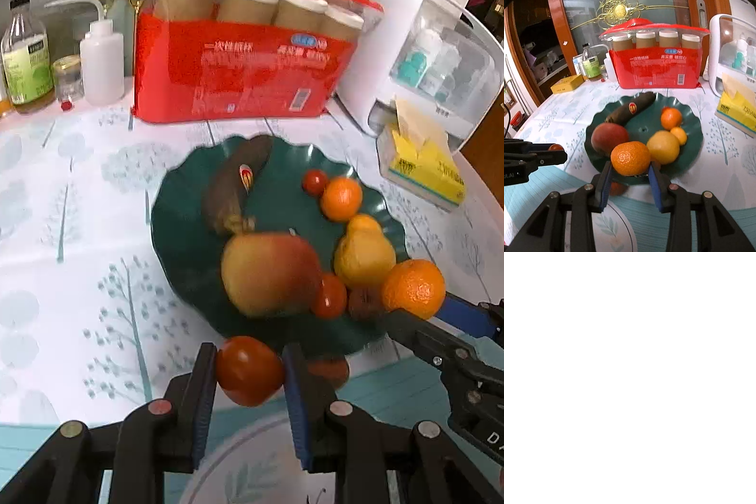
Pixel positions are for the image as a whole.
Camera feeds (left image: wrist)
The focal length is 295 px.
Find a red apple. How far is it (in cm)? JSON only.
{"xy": [271, 274], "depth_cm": 17.3}
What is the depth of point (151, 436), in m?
0.062
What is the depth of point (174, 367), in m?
0.193
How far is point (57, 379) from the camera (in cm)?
16.9
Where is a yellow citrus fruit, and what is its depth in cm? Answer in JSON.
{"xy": [364, 256], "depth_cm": 21.6}
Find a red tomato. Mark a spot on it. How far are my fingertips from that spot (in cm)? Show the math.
Where the fingertips would meet: pixel (244, 355), depth ≈ 13.1 cm
Red tomato: pixel (249, 369), depth ≈ 10.4 cm
Ahead = object depth - fingertip depth = 10.4 - 13.1 = -2.7 cm
Right of the fingertips ≈ 0.2 cm
Down from the fingertips ≈ -0.2 cm
Straight-line distance = sqrt(ahead^2 + right^2 + down^2) = sqrt((-2.7)^2 + 0.2^2 + (-0.2)^2) = 2.7 cm
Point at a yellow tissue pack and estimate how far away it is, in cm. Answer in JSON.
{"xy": [424, 170], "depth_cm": 32.1}
